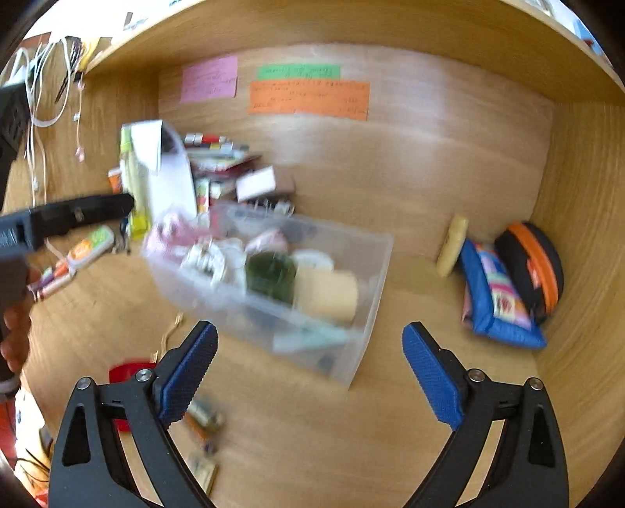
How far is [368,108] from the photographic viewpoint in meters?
0.307

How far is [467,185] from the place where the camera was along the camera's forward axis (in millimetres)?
308

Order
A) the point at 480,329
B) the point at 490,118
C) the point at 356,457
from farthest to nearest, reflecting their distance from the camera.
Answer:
1. the point at 490,118
2. the point at 480,329
3. the point at 356,457

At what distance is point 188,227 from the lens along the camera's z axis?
0.852 ft

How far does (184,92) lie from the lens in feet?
1.214

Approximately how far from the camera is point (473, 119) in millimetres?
253

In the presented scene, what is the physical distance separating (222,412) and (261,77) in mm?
470

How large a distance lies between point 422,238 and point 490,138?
0.691ft

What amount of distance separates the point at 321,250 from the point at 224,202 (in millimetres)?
176

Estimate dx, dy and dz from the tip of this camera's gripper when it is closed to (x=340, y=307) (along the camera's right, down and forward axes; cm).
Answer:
(3.0, 0.9, 9.9)

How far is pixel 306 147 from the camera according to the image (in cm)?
37.2

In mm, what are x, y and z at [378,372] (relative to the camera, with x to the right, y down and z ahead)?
(68, 110, 210)

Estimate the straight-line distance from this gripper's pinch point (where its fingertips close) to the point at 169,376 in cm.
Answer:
8.1

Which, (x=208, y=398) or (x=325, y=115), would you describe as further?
(x=325, y=115)

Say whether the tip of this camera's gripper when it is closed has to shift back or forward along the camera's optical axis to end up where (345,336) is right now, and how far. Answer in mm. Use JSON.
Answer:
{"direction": "forward", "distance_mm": 28}

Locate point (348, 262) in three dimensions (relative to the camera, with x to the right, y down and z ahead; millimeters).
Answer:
(52, 3, 312)

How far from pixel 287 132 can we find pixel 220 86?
17.4 centimetres

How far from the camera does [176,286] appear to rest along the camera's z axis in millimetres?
232

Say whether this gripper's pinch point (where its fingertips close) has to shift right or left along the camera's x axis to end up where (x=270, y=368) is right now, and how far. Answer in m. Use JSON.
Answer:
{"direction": "left", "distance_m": 0.037}

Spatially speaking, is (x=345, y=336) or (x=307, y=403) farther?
(x=307, y=403)

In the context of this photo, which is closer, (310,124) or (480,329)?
(480,329)

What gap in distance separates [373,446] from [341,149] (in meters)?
0.388

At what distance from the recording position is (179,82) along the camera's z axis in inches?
14.13

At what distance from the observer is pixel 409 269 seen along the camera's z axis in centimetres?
36.4

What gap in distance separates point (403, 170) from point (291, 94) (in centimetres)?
21.9

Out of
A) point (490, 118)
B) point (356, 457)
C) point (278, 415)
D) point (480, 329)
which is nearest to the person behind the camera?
point (356, 457)

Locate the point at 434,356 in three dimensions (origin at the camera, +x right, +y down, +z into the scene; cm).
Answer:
(4.8, 3.6, 7.7)
